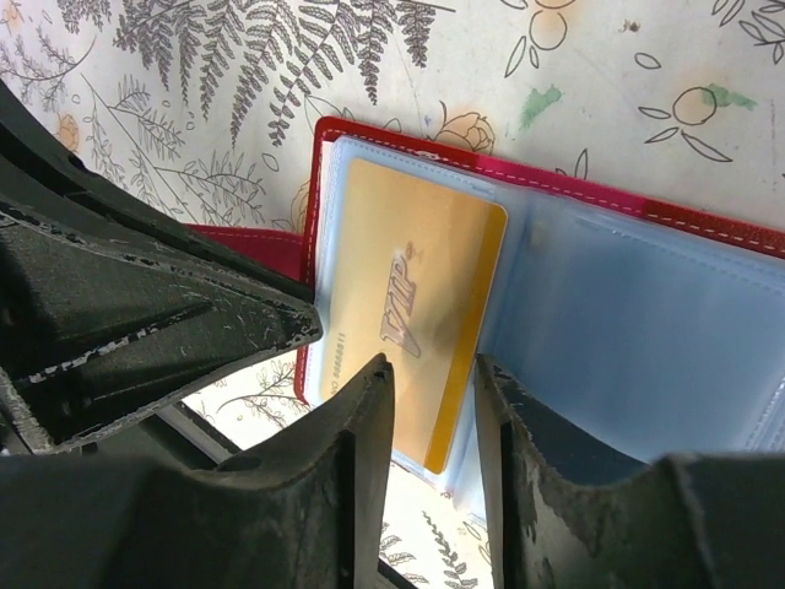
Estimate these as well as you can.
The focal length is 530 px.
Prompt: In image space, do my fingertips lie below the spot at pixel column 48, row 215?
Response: yes

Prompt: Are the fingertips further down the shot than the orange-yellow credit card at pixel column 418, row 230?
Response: yes

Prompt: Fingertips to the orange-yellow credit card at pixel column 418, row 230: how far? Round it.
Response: 4 cm

